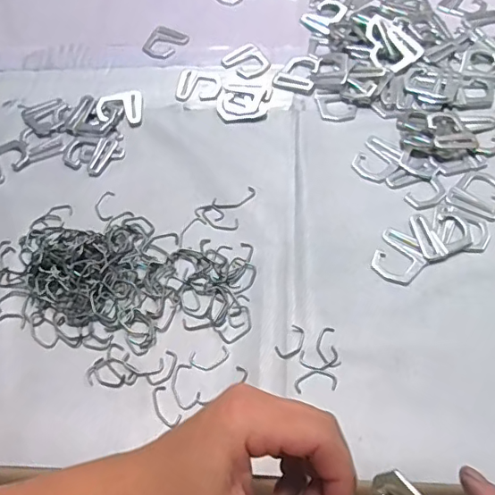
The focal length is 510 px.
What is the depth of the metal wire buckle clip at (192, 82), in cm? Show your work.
Opposite edges: (176, 86), (222, 86)
True size ≈ 5.3 cm
Apparent size = 222 - 176 = 46 px
Distance from the camera = focal length × true size / apparent size = 510 × 5.3 / 46 = 58.8 cm
